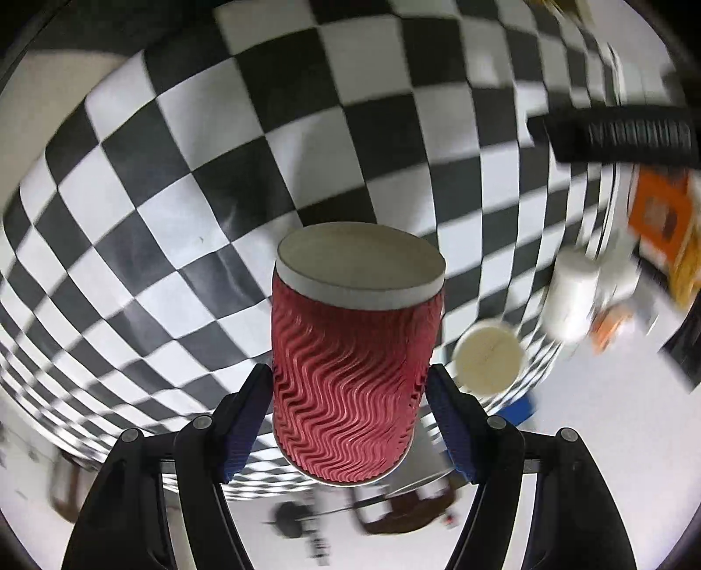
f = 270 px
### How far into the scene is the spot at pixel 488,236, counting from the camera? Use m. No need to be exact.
0.20

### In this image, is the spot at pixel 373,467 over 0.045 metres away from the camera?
yes

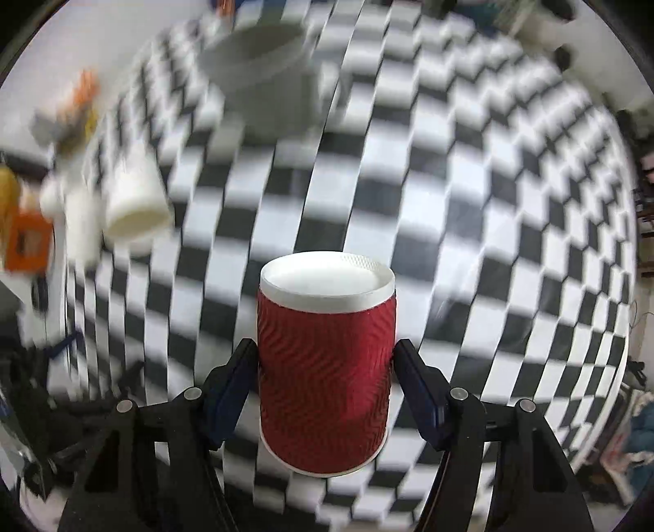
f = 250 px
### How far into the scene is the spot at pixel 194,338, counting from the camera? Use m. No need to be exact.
0.21

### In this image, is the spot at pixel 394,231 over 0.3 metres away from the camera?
no

